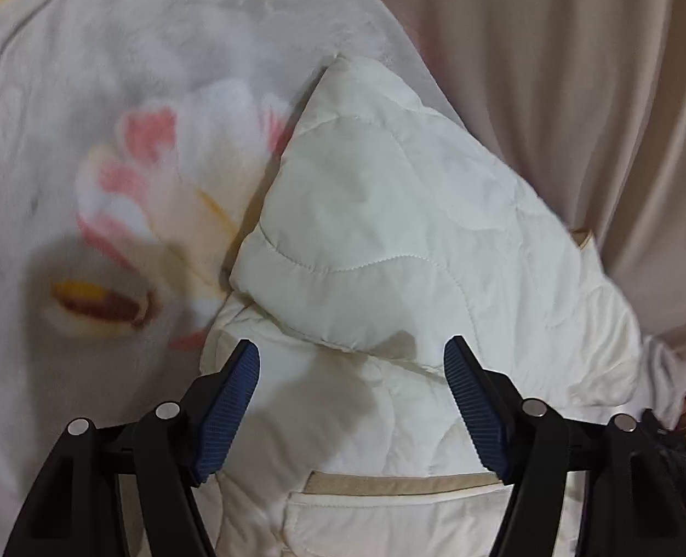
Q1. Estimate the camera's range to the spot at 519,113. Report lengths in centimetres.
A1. The camera is 31.6 centimetres from the spot at 519,113.

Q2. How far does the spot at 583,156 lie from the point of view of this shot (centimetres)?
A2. Its depth is about 31.5 centimetres.

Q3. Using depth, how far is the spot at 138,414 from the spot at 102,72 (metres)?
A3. roughly 0.197 metres

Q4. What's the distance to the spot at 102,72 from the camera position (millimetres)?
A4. Roughly 141 millimetres.

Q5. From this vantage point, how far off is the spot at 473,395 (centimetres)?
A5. About 9.2 centimetres from the camera.

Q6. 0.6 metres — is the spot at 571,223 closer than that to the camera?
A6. Yes

